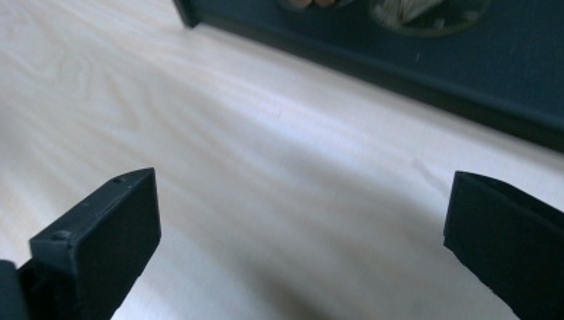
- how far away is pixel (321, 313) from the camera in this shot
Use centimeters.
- 12.4 centimeters.
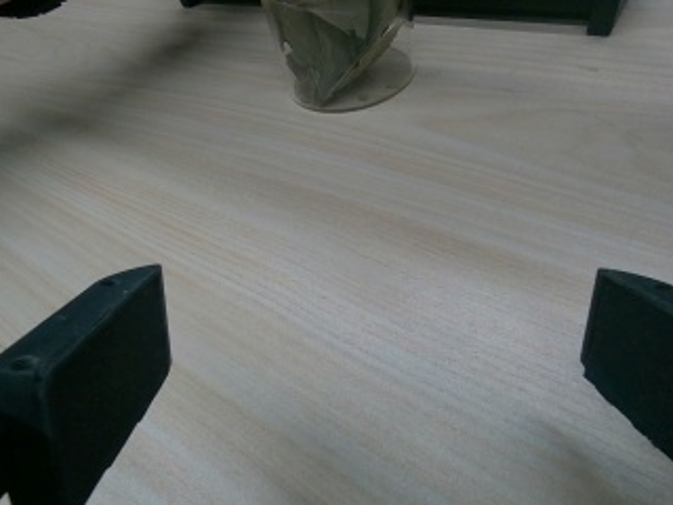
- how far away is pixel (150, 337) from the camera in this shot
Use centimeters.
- 7.9 centimeters.
